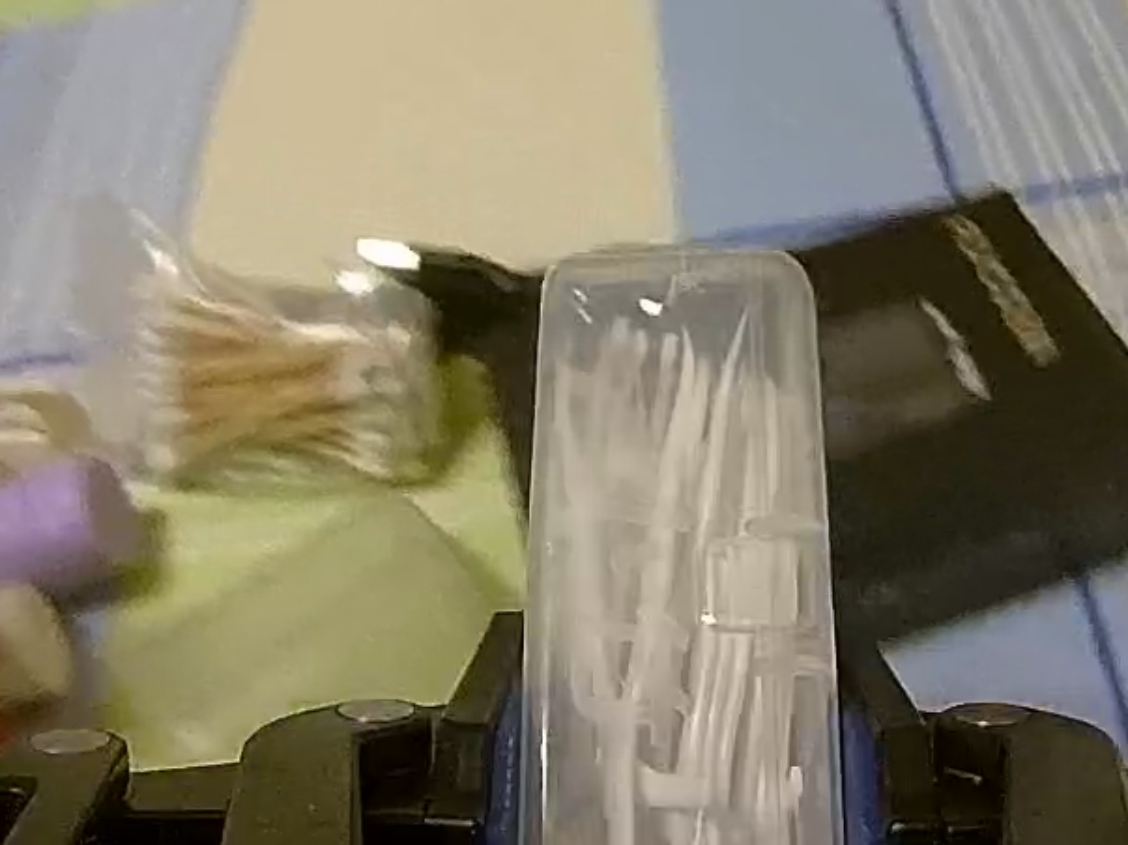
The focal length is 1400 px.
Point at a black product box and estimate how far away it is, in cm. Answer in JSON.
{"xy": [996, 438], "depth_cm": 26.7}
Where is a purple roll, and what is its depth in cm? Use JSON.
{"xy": [60, 529], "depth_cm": 30.1}
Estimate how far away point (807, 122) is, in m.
0.40
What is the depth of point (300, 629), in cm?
30.6
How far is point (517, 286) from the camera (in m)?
0.35
